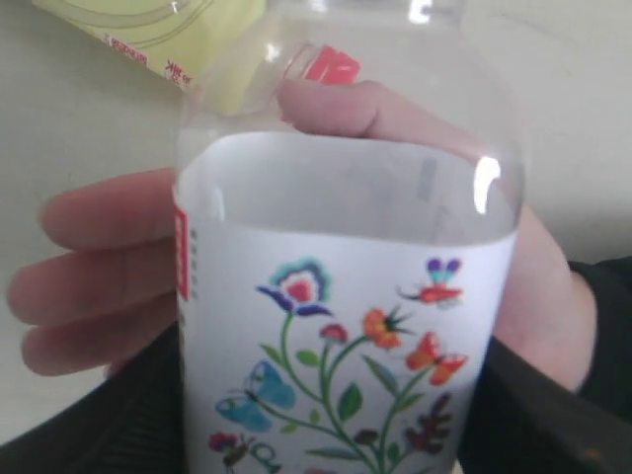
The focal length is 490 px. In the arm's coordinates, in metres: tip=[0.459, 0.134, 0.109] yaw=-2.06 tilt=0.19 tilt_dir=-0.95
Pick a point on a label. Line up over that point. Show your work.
Label: at (346, 326)
Where the gripper would land: (291, 235)
Gap right in the image ≈ -0.002 m
Gap up in the image ≈ 0.026 m (measured in the arm's xy plane; from this camera angle, the point appears below the landing spot)
Image right, in the arm's axes = (cos(yaw), sin(yaw)) = (cos(-2.06), sin(-2.06)) = (-0.470, -0.883)
Image up, in the arm's axes = (-sin(yaw), cos(yaw)) = (0.883, -0.470)
Move = gap right * image right + gap up * image up = -0.002 * (-0.470, -0.883) + 0.026 * (0.883, -0.470) = (0.024, -0.010) m
New position = tip + move = (0.459, 0.134) + (0.024, -0.010) = (0.483, 0.124) m
Distance to move = sqrt(0.024^2 + (-0.010)^2) = 0.026 m
Lined up already (within 0.02 m)? 0.026 >= 0.02, so no
